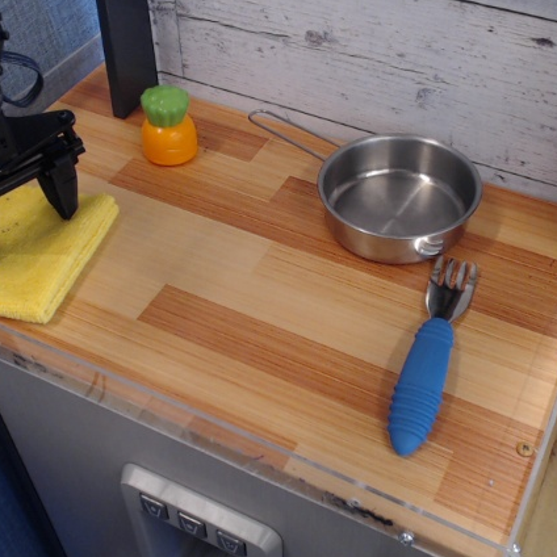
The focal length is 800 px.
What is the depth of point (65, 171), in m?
0.462
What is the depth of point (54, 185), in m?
0.472
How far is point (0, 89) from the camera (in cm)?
39.9
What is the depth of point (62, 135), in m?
0.466
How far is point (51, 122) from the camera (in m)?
0.448
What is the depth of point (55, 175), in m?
0.459
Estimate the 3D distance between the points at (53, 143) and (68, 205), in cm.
4.7
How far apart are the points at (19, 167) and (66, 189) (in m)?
0.031
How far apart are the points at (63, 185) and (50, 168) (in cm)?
1.9
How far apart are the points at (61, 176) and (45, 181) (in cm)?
3.4
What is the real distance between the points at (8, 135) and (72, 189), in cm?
6.5
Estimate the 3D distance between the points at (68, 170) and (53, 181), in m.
0.014
